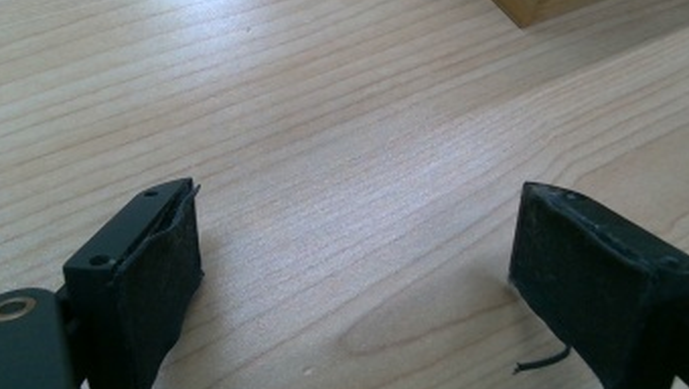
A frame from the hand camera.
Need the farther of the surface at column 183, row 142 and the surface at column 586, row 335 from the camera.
surface at column 183, row 142
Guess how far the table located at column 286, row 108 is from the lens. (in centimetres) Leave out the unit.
12.8
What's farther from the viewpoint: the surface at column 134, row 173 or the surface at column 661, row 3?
surface at column 661, row 3
